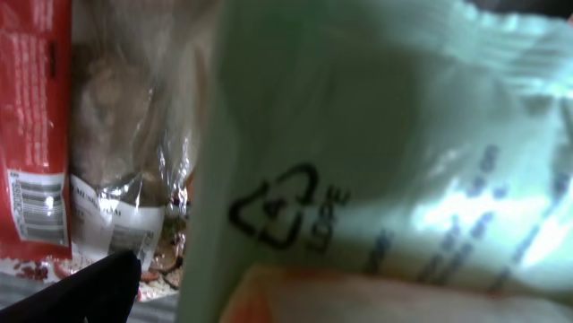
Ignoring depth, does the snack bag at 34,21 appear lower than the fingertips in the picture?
no
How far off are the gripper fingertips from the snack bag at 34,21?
10.1 centimetres
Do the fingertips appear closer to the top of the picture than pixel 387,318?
yes
